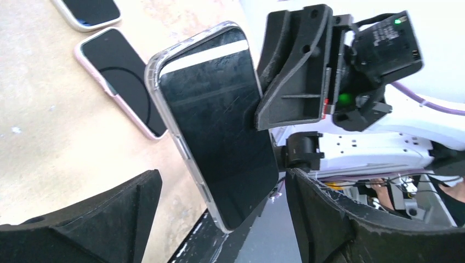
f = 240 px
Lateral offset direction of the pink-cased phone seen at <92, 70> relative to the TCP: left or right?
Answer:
left
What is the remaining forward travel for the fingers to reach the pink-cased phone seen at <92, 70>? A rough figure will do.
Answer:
6 inches
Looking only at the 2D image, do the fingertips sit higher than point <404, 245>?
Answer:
yes
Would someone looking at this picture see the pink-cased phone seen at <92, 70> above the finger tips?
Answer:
yes
